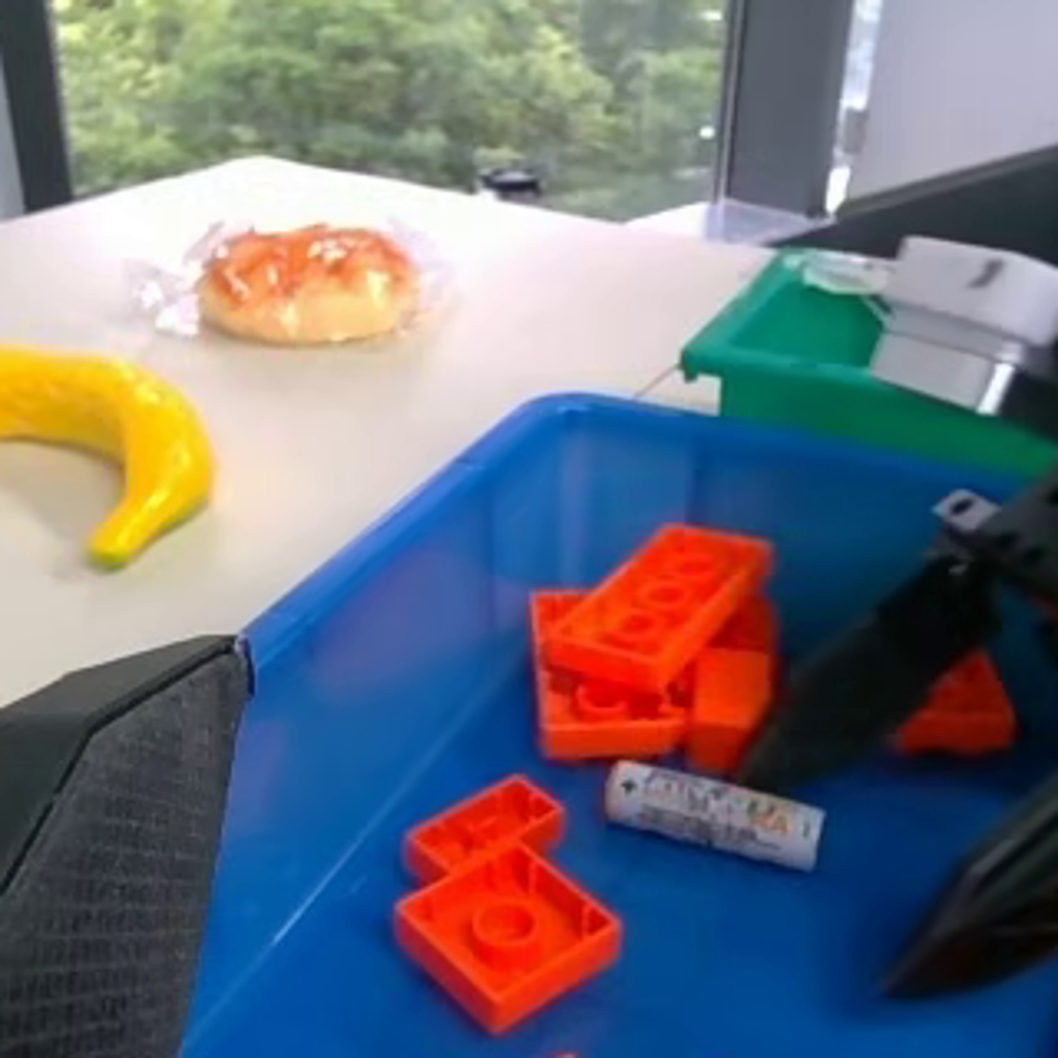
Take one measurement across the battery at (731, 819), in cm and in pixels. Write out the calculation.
Actual size ≈ 4.7 cm
Edges: (607, 786), (818, 842)
Size in the image = √((818 − 607)² + (842 − 786)²) = 218 px
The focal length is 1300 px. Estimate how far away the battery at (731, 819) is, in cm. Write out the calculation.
Distance = focal length × actual size / size in the image = 1300 × 4.7 / 218 = 28.0 cm
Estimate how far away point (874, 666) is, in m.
0.290
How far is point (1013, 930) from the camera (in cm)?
23.4
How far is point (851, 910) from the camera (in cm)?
26.5
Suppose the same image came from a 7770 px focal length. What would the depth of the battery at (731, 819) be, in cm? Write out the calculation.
Distance = focal length × actual size / size in the image = 7770 × 4.7 / 218 = 167.5 cm
